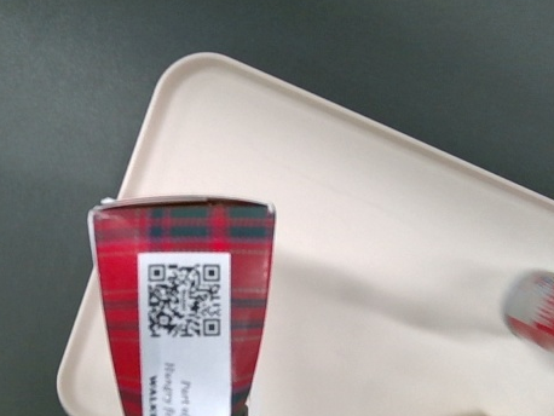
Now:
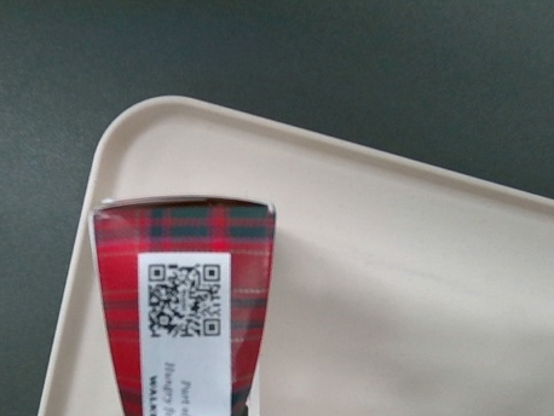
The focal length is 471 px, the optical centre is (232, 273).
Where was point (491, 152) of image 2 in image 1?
[430, 124]
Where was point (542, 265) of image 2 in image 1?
[454, 210]
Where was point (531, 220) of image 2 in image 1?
[451, 177]
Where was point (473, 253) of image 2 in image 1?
[406, 195]
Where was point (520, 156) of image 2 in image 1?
[451, 130]
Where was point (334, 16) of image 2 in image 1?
[332, 9]
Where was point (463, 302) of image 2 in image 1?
[394, 229]
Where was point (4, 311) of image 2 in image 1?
[75, 190]
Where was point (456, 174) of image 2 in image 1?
[402, 136]
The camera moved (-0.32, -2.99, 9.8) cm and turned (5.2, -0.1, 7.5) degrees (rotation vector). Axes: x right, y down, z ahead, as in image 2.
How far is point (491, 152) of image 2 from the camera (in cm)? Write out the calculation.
In image 1: (430, 124)
Lens distortion: small
Without the rotation = (430, 124) rotated by (-5.2, 0.1, -7.5) degrees = (408, 146)
Disparity in x = 408 - 491 = -83 px
Pixels from centre = 408 - 232 = 176 px
Depth = (focal length * move right - pixels from centre * move ahead) / disparity = (471 * (-0.32) - 176 * 9.8) / (-83) = (-150.72 - 1724.8) / (-83) = -1875.52 / (-83) = 22.6 cm
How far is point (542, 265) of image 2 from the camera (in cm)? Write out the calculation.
In image 1: (454, 210)
Lens distortion: small
Without the rotation = (454, 210) rotated by (-5.2, 0.1, -7.5) degrees = (445, 225)
Disparity in x = 445 - 542 = -97 px
Pixels from centre = 445 - 232 = 213 px
Depth = (focal length * move right - pixels from centre * move ahead) / disparity = (471 * (-0.32) - 213 * 9.8) / (-97) = (-150.72 - 2087.4) / (-97) = -2238.12 / (-97) = 23.1 cm
